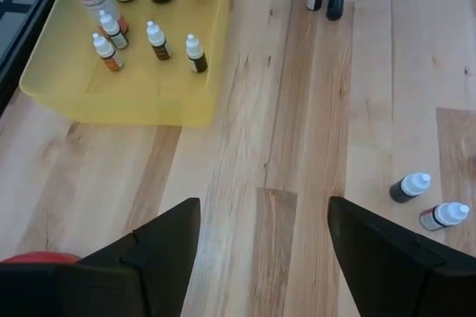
### Measured directly from the gripper's fingertips, is the yellow tray at (170, 85) at most 5 inches away?
A. Yes
B. No
B. No

### Going sideways, which direction moves the gripper toward the dark food coloring bottle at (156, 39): right or left?
A. right
B. left
B. left

### Hey, if I nudge the gripper 20 inches forward, are the fingertips going to end up past the dark food coloring bottle?
A. Yes
B. No
A. Yes

